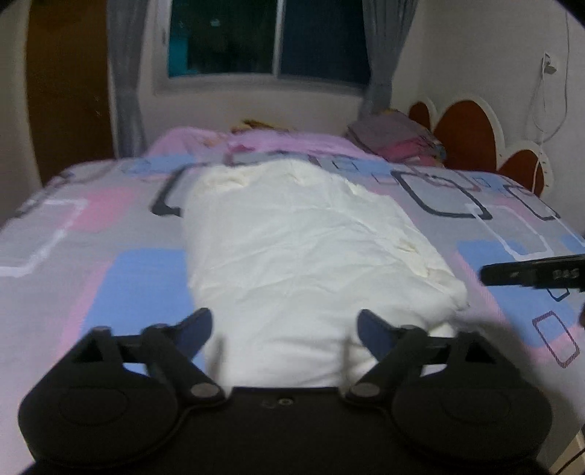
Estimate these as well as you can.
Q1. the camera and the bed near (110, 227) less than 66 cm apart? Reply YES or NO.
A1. YES

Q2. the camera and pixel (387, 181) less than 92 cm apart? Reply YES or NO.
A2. YES

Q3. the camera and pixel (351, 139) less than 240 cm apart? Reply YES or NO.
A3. YES

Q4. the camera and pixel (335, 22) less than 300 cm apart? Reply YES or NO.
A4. YES

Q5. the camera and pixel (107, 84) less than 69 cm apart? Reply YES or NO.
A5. NO

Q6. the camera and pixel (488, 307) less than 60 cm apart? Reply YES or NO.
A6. YES

